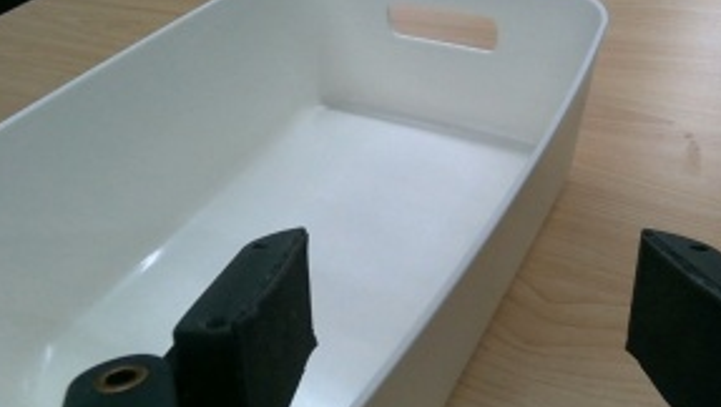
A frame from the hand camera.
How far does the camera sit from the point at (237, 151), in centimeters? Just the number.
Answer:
34.6
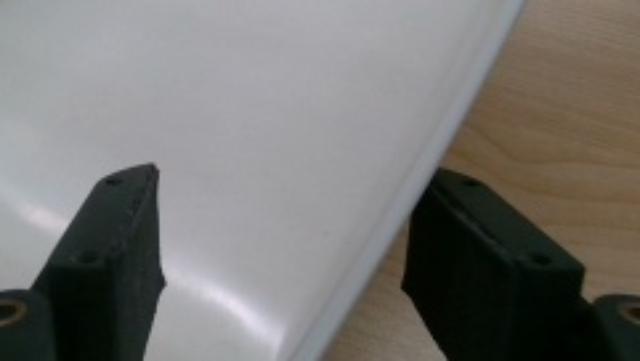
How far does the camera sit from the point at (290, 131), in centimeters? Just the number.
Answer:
20.1
